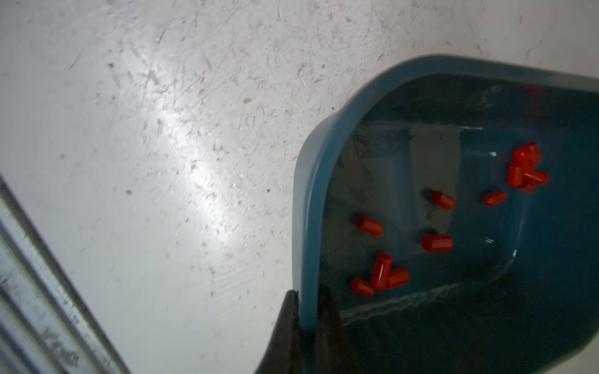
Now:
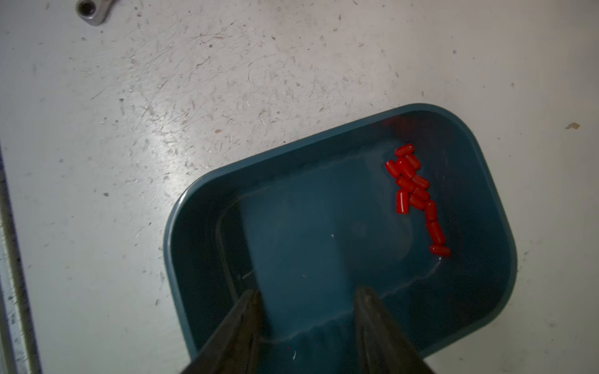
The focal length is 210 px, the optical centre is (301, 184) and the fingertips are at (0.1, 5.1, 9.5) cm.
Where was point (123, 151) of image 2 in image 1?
[134, 138]
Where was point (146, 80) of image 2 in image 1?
[136, 31]
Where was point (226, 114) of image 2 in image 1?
[254, 74]
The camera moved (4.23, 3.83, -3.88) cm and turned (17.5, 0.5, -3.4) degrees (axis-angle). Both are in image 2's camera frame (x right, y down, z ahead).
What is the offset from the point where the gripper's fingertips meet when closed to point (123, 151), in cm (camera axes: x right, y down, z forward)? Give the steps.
In image 1: (134, 138)
Lens distortion: small
With the camera's turn undone = (134, 138) rotated by (-17.5, -0.5, 3.4) degrees = (137, 193)
Shift in y = 193 - 151 = 42 px
Pixels from centre = 193 - 184 = 9 px
Depth = (focal length * move down - pixels from centre * move ahead) / shift = (210 * 3.83 - 9 * (-3.88)) / 42 = (804.3 - (-34.92)) / 42 = 839.22 / 42 = 20.0 cm
Right of the camera: about -17.0 cm
Down from the camera: about -2.9 cm
From the fingertips = (right, down, depth) - fingertips = (-17.0, -2.9, 20.0) - (0.1, 5.1, 9.5) = (-17.1, -8.0, 10.5) cm
Between the fingers? no
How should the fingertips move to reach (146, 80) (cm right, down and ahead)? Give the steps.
In image 1: (136, 31)
Lens distortion: small
With the camera's turn undone = (136, 31) rotated by (-17.5, -0.5, 3.4) degrees = (165, 105)
Shift in y = 105 - 80 = 25 px
Pixels from centre = 105 - 184 = -79 px
Depth = (focal length * move down - pixels from centre * move ahead) / shift = (210 * 3.83 - (-79) * (-3.88)) / 25 = (804.3 - 306.52) / 25 = 497.78 / 25 = 19.9 cm
Right of the camera: about -14.8 cm
Down from the camera: about -9.2 cm
From the fingertips = (right, down, depth) - fingertips = (-14.8, -9.2, 19.9) - (0.1, 5.1, 9.5) = (-14.9, -14.3, 10.4) cm
Between the fingers? no
